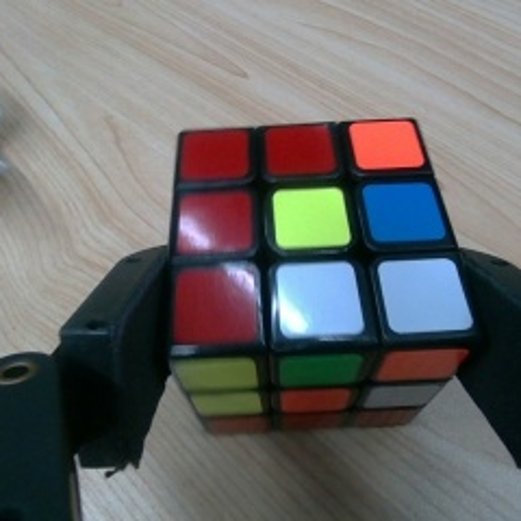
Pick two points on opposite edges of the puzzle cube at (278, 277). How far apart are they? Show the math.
Actual span ≈ 4.7 cm
Edge pixels: (173, 282), (461, 269)
Span in the image = √((461 − 173)² + (282 − 269)²) = 288 px
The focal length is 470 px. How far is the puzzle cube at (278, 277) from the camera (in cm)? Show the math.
Distance = focal length × actual span ÷ span in the image = 470 × 4.7 ÷ 288 = 7.7 cm
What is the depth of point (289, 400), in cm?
8.9
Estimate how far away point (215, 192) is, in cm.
8.7
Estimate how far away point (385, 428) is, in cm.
12.5
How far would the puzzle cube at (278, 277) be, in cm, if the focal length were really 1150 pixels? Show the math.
Distance = focal length × actual span ÷ span in the image = 1150 × 4.7 ÷ 288 = 18.8 cm
